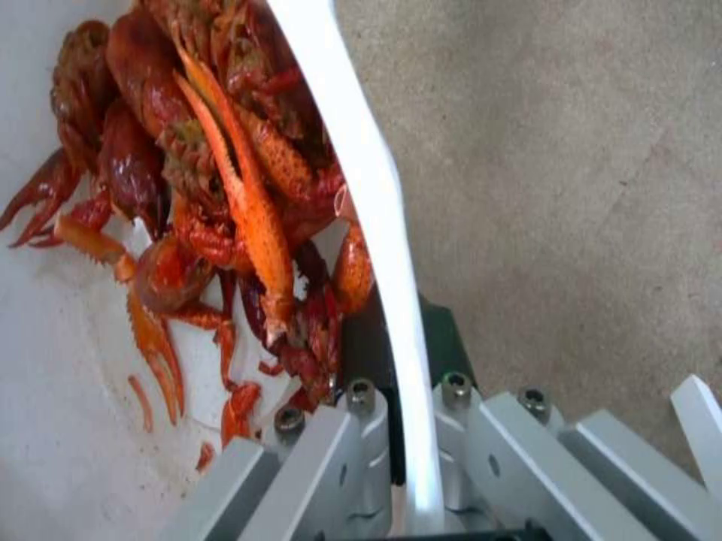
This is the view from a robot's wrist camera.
Q: Is point x=610, y=180 farther from the camera than point x=486, y=259, or is it the other way around?
A: Farther: point x=486, y=259
Q: need distance point x=476, y=95 to point x=464, y=171
I need it in centimeters.
A: They're about 10.7 centimeters apart.
Q: Given point x=472, y=265 and point x=607, y=216, return the one closer to the camera.
A: It's point x=607, y=216.
Q: How far does the camera sit from point x=599, y=312? I need it in centimeters.
A: It's 68.0 centimeters away.
Q: So how far away from us is point x=476, y=95 in this picture? I need it in centimeters.
A: Approximately 67.9 centimeters.
Q: I need the actual distance from point x=610, y=180 to point x=599, y=312, not the on-screen one. I need it in centimeters.
A: approx 18.4 centimeters
